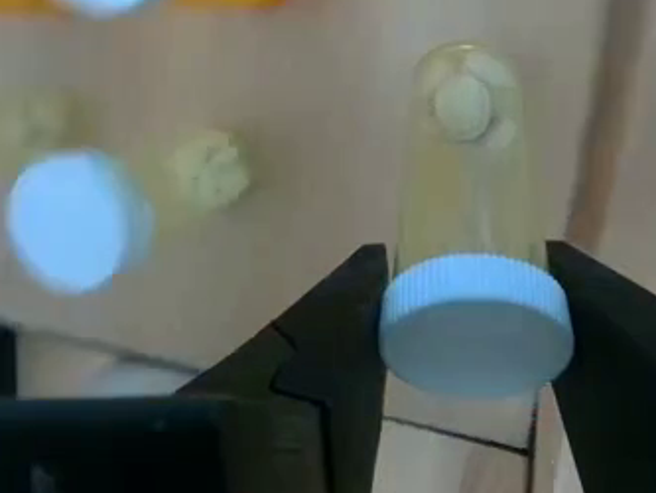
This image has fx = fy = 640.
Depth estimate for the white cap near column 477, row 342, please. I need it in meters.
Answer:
0.082
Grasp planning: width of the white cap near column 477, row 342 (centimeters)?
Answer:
2.4
